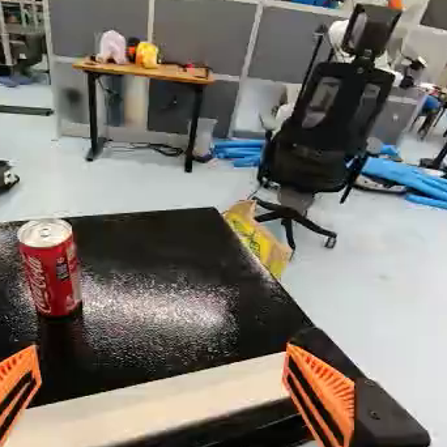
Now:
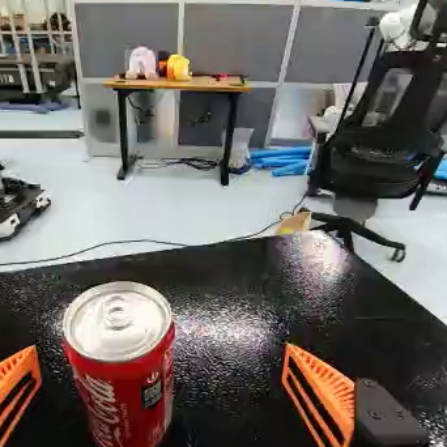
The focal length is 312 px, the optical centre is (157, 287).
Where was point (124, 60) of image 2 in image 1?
[95, 43]
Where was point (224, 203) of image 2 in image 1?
[185, 189]
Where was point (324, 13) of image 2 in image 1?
[285, 15]
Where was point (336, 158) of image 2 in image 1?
[280, 153]
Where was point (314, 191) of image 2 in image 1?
[267, 182]
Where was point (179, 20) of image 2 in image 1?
[150, 8]
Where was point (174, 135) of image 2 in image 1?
[143, 120]
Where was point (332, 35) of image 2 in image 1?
[291, 36]
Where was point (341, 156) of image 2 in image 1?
[285, 151]
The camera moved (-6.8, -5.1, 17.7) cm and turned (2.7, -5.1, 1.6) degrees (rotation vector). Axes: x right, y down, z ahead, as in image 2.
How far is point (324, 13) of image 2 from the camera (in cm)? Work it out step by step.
In image 1: (285, 15)
Lens distortion: too large to triangulate
Depth by eye ≈ 225.0 cm
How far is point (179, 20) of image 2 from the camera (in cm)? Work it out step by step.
In image 1: (150, 8)
Lens distortion: too large to triangulate
Depth by eye ≈ 232.5 cm
